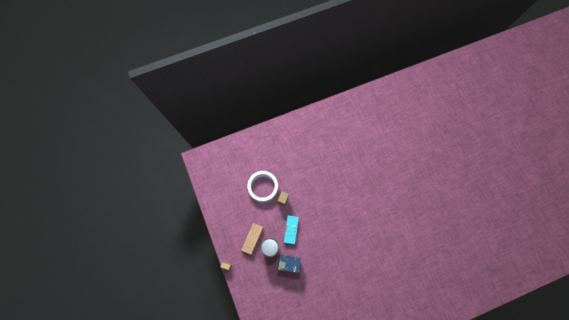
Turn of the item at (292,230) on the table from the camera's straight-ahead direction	4°
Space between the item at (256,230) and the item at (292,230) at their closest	7 cm
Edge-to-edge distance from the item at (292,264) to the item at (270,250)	1 cm
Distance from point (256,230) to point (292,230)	11 cm
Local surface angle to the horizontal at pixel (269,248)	0°
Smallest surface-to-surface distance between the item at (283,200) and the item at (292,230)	3 cm
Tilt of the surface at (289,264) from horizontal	0°
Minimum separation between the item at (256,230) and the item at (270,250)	2 cm
